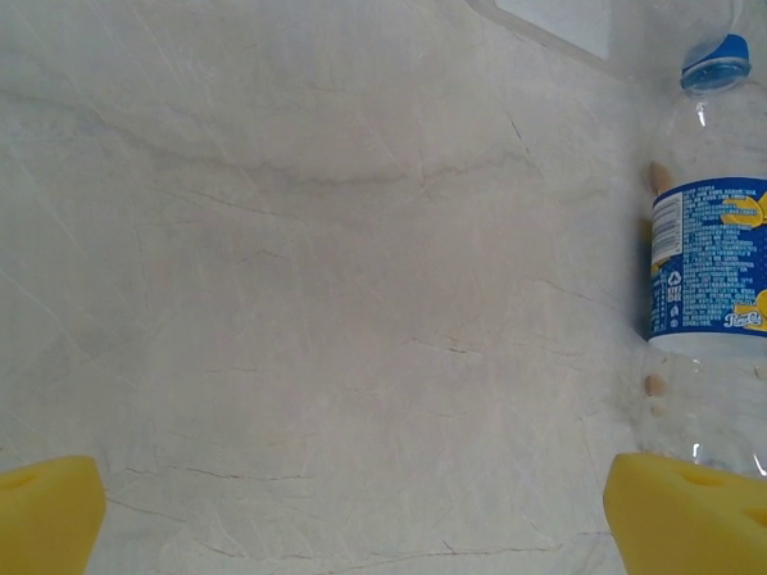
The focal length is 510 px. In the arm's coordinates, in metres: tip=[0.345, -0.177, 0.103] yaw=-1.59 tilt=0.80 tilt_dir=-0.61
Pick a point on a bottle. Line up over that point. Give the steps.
Bottle: at (703, 415)
Spot straight below the gripper: (225, 441)
Gap right in the picture ~ 0.275 m
Gap up in the picture ~ -0.001 m
Picture right, in the arm's axes = (cos(yaw), sin(yaw)) = (cos(-1.59), sin(-1.59)) = (-0.019, -1.000)
Picture up, in the arm's axes = (-sin(yaw), cos(yaw)) = (1.000, -0.019)
Move = gap right * picture right + gap up * picture up = 0.275 * (-0.019, -1.000) + (-0.001) * (1.000, -0.019) = (-0.006, -0.275) m
Target = tip + move = (0.345, -0.177) + (-0.006, -0.275) = (0.339, -0.452) m
Length of the move = sqrt((-0.006)**2 + (-0.275)**2) = 0.275 m
Lined up before the move (within 0.02 m)? 0.275 >= 0.02, so no
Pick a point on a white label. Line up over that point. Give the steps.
White label: at (668, 241)
Spot straight below the gripper: (225, 441)
Gap right in the picture ~ 0.214 m
Gap up in the picture ~ 0.088 m
Picture right, in the arm's axes = (cos(yaw), sin(yaw)) = (cos(-1.59), sin(-1.59)) = (-0.019, -1.000)
Picture up, in the arm's axes = (-sin(yaw), cos(yaw)) = (1.000, -0.019)
Move = gap right * picture right + gap up * picture up = 0.214 * (-0.019, -1.000) + 0.088 * (1.000, -0.019) = (0.084, -0.216) m
Target = tip + move = (0.345, -0.177) + (0.084, -0.216) = (0.429, -0.393) m
Length of the move = sqrt(0.084**2 + (-0.216)**2) = 0.232 m
Lined up before the move (within 0.02 m)? 0.232 >= 0.02, so no
